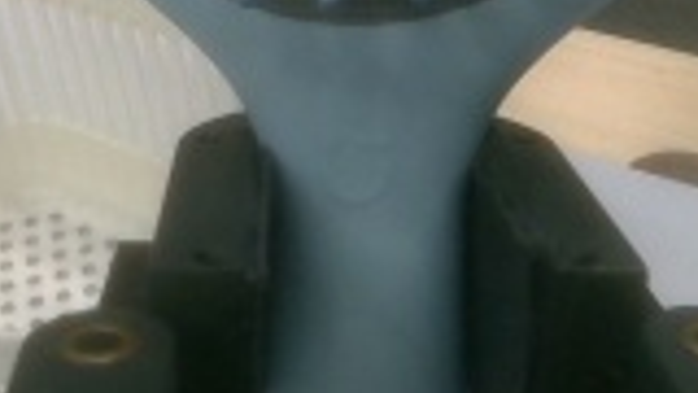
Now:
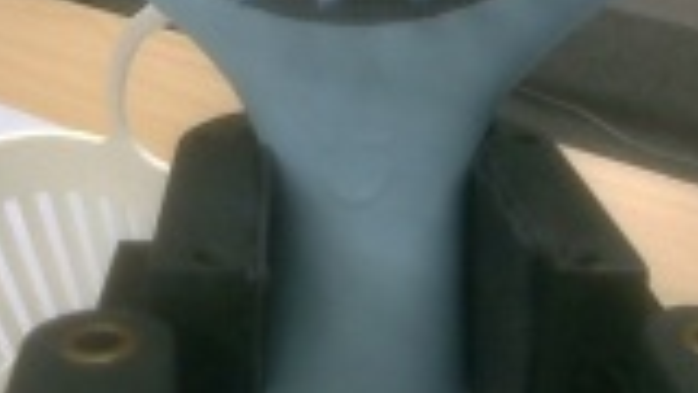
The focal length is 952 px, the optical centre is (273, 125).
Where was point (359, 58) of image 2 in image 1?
moved
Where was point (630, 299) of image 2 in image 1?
on the gripper
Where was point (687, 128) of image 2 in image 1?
hidden
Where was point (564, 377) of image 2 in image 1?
on the gripper
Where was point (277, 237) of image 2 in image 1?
on the gripper
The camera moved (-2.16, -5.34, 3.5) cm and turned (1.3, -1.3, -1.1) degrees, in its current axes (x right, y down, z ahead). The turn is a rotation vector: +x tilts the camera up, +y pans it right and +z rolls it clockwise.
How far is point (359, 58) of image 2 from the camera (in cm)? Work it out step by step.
Match in image 1: it moved, so can't triangulate
Depth by eye ≈ 8.9 cm
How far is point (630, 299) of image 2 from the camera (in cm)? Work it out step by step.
Match in image 1: it moves with the camera, so can't triangulate
Depth by eye ≈ 7.4 cm
